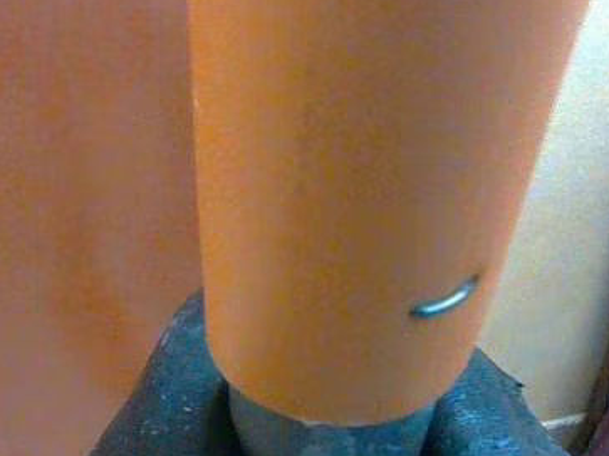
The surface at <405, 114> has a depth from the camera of 5 centimetres.
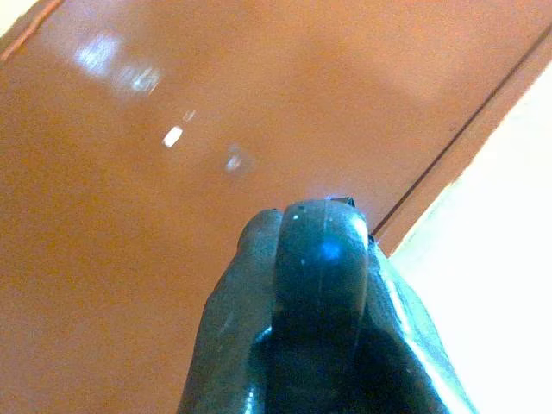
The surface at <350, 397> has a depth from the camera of 6 centimetres.
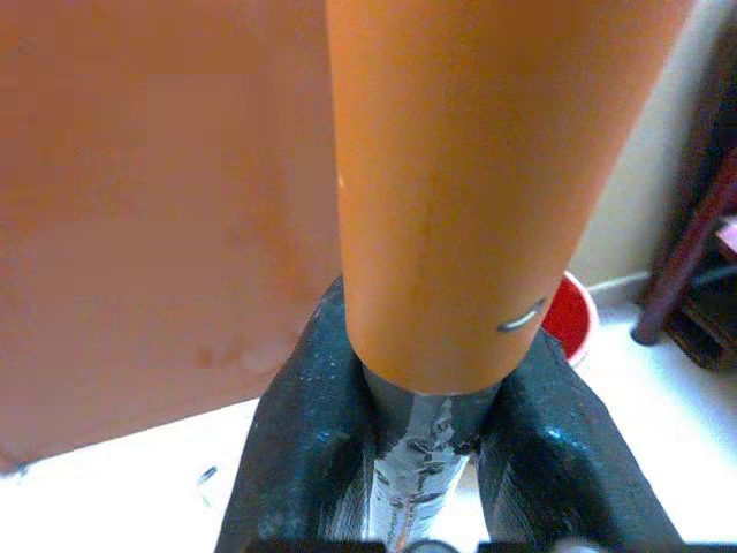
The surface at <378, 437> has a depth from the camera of 7 centimetres.
